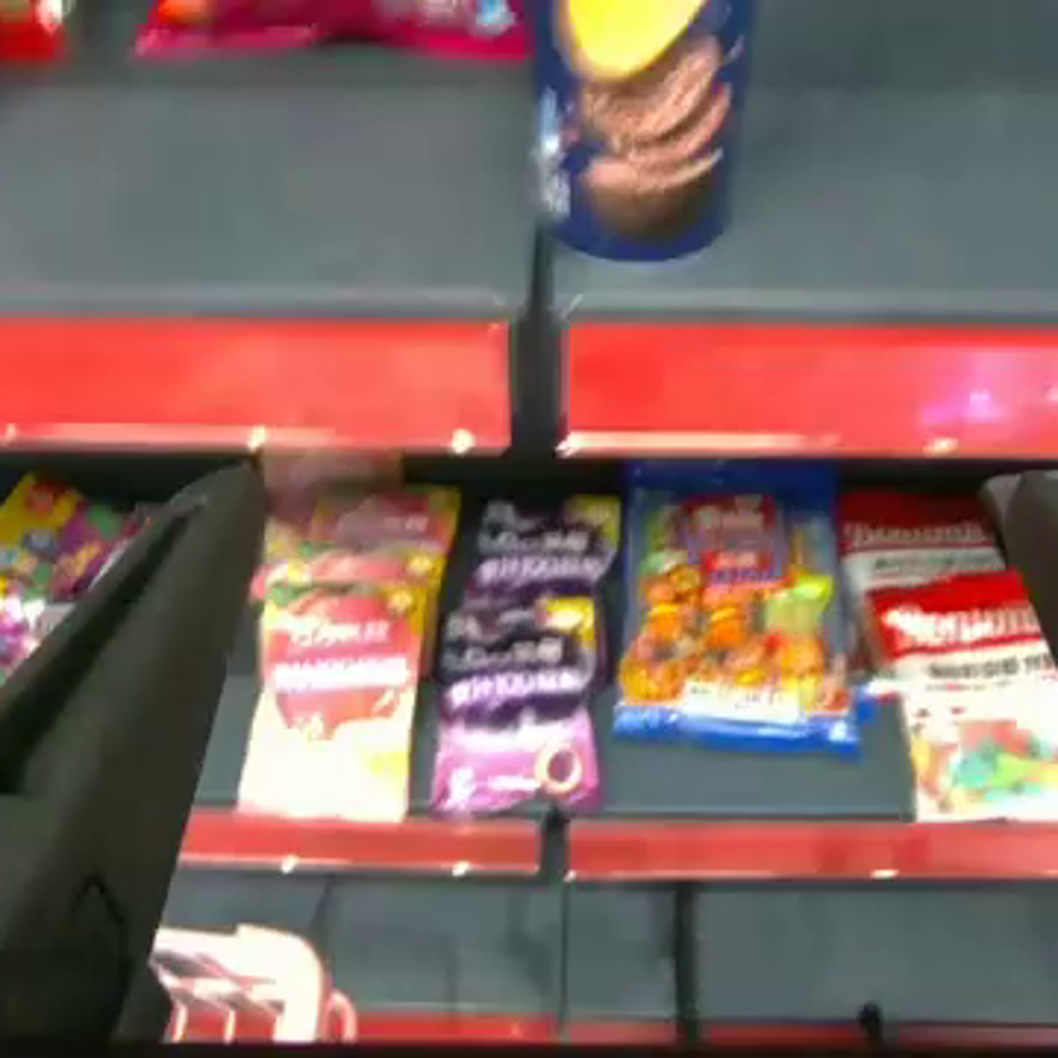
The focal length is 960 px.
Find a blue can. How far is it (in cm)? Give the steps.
Pixel: (642, 133)
Opposite edges: (536, 130), (733, 130)
Apparent size = 733 - 536 = 197 px
Actual size ≈ 5.8 cm
Depth = focal length · actual size / apparent size = 960 · 5.8 / 197 = 28.3 cm
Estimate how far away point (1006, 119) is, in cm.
36.4
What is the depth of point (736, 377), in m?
0.295
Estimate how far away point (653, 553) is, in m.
0.699
